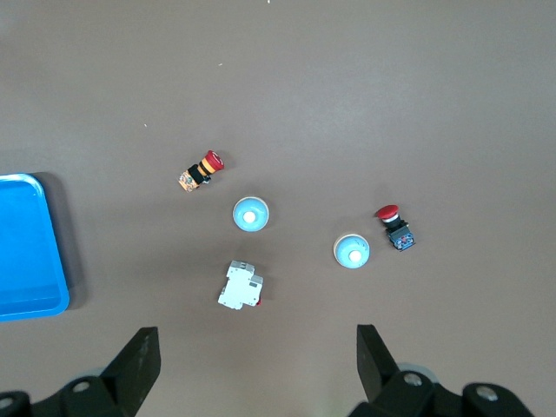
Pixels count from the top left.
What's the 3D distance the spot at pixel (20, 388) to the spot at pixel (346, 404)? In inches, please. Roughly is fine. The distance is about 26in.
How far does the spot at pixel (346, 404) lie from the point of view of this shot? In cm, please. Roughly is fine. I'd say 68cm.
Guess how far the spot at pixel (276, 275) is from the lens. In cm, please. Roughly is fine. Somewhere near 63cm.
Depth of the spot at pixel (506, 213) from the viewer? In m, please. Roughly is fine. The camera is 0.61m from the spot at pixel (506, 213).
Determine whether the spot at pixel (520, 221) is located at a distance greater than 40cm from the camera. Yep
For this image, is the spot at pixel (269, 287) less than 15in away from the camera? Nope
